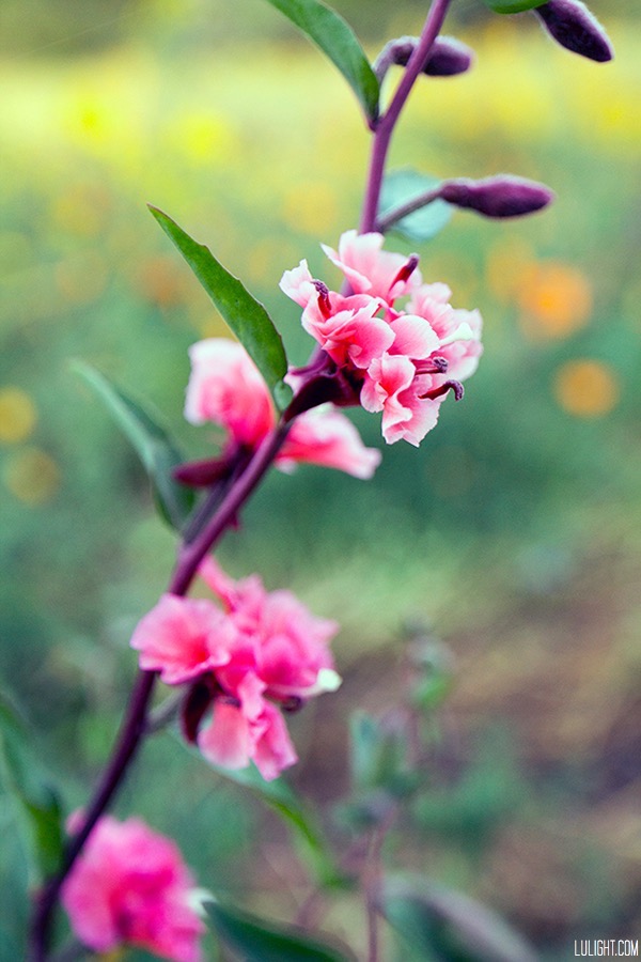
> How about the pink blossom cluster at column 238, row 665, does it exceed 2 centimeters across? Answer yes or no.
Yes
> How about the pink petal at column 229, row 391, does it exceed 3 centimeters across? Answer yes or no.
No
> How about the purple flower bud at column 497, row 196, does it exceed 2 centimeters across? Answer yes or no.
No
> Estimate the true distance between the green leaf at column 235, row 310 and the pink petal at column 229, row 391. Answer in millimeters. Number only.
50
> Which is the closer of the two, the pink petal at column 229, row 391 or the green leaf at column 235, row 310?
green leaf
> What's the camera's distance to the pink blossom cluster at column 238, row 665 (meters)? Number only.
0.258
